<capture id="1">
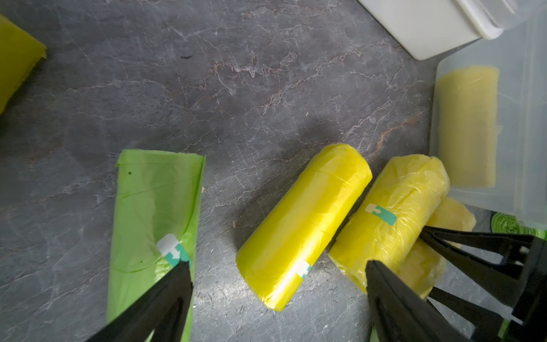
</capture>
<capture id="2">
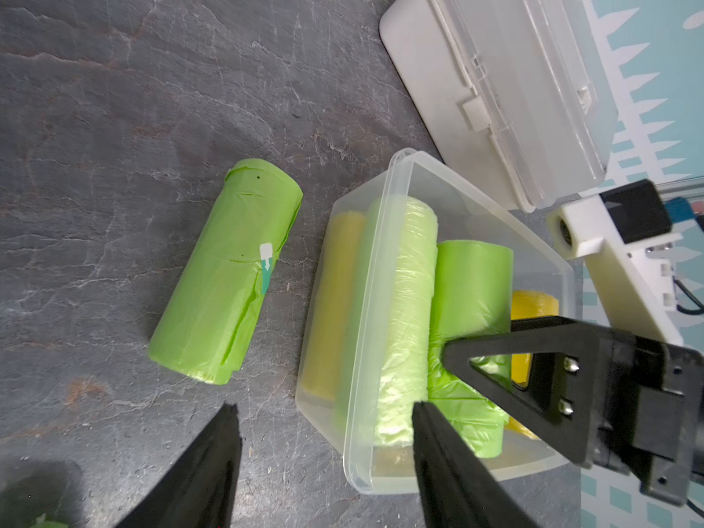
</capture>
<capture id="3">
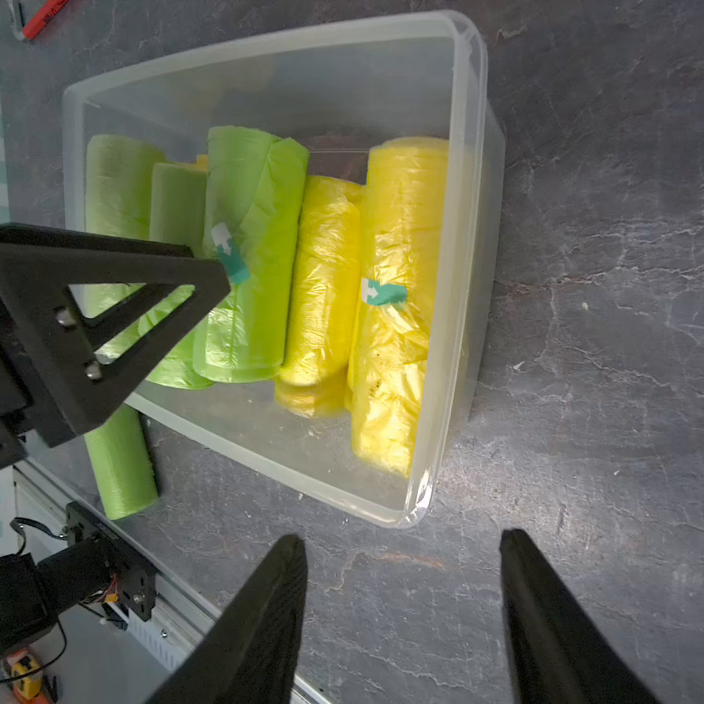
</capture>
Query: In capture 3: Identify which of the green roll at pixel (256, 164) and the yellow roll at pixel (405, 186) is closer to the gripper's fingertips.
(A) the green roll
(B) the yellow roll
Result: (B) the yellow roll
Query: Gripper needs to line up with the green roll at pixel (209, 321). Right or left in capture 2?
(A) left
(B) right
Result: (A) left
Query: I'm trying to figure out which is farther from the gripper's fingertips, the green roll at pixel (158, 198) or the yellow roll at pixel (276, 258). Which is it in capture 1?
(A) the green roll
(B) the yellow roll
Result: (A) the green roll
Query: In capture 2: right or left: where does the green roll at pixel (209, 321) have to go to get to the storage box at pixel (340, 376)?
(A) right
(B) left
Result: (A) right
